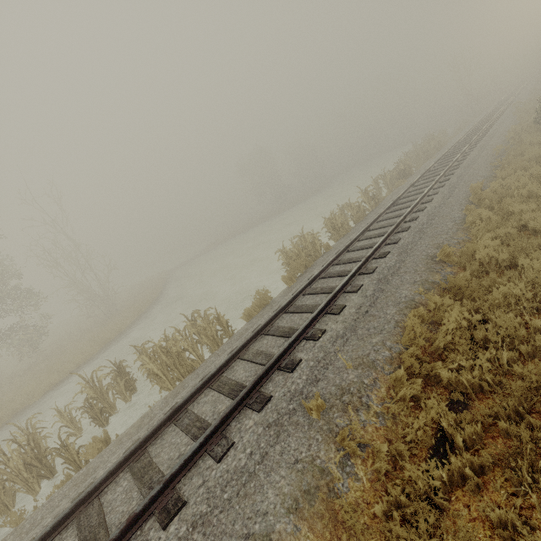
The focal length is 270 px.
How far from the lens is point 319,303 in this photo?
7.69 meters

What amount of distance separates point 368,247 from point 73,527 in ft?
32.9

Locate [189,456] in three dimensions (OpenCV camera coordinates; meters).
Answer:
(-1.33, 3.06, 4.45)

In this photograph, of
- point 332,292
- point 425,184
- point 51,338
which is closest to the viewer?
point 332,292

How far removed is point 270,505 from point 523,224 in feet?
30.2

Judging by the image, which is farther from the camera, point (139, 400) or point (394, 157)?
point (394, 157)

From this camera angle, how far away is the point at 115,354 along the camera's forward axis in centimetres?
1581

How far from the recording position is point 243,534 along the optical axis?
11.0 feet

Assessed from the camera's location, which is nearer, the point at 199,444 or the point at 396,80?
the point at 199,444

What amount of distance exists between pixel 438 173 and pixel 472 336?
43.8ft

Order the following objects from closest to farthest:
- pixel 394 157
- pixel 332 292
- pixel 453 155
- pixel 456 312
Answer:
pixel 456 312
pixel 332 292
pixel 453 155
pixel 394 157

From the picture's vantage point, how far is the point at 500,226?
759 centimetres

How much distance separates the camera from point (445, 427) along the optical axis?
3680 millimetres

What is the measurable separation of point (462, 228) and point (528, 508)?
25.0 feet

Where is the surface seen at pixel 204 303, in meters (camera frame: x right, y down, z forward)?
(-4.17, 2.07, 17.22)

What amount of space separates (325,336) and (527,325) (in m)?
3.50

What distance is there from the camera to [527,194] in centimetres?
838

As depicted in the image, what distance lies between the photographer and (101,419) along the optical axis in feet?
28.1

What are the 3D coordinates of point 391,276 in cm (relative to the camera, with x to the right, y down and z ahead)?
(333, 17, 743)

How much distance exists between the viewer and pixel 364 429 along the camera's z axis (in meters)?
4.05

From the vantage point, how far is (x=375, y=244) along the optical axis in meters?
9.67

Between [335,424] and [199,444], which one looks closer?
[335,424]
